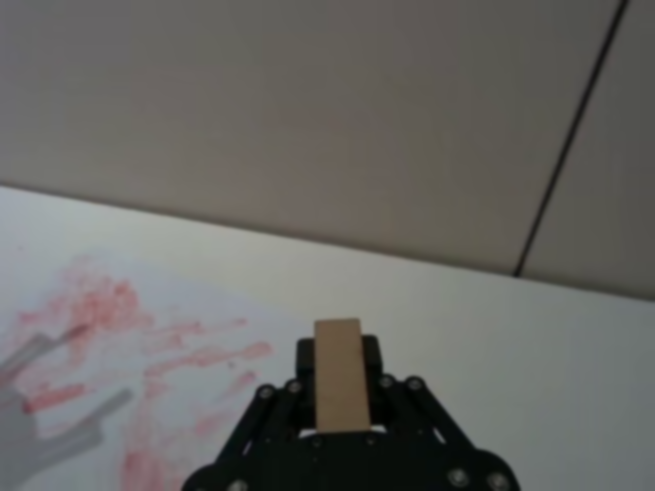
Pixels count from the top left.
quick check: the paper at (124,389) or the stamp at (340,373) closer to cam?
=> the stamp
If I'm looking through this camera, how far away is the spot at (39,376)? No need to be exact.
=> around 31 centimetres
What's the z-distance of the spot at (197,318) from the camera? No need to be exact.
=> around 35 centimetres
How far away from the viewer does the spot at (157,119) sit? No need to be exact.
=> around 41 centimetres
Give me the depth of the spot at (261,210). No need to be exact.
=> around 44 centimetres
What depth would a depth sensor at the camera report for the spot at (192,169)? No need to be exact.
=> around 43 centimetres
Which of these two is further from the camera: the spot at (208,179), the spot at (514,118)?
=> the spot at (208,179)
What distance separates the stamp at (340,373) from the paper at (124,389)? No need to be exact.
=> around 23 centimetres
